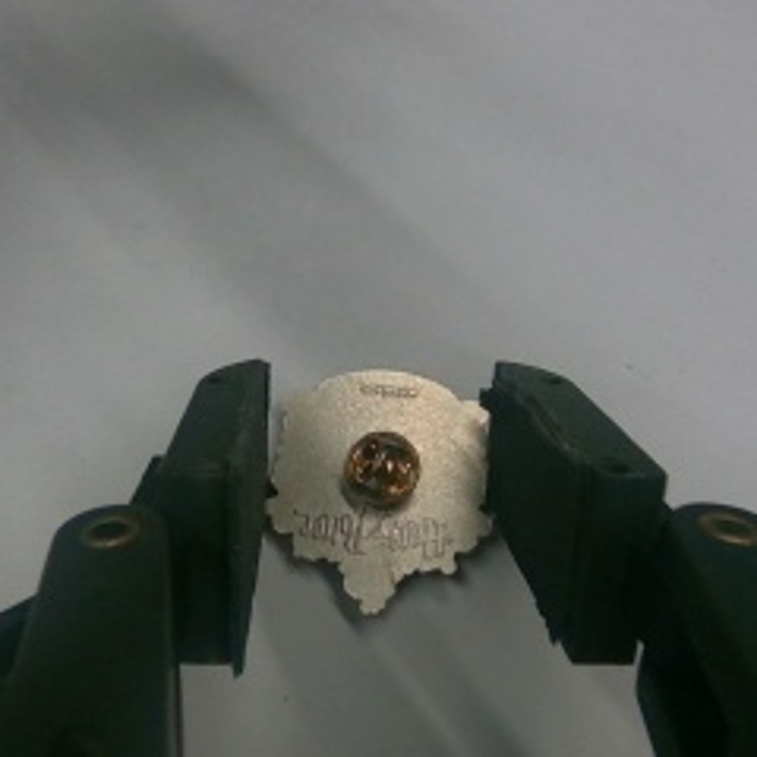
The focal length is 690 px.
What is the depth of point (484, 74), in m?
0.16
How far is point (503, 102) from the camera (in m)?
0.16
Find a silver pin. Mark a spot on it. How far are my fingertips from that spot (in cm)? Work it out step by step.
Where the fingertips would meet: pixel (374, 430), depth: about 11.2 cm
Silver pin: pixel (380, 487), depth: about 9.1 cm
Ahead = object depth - fingertip depth = 9.1 - 11.2 = -2.1 cm
Right of the fingertips: about -0.1 cm
Down from the fingertips: about 0.6 cm
Distance = sqrt(ahead^2 + right^2 + down^2) = sqrt((-2.1)^2 + (-0.1)^2 + 0.6^2) = 2.2 cm
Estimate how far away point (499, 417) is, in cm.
8.9
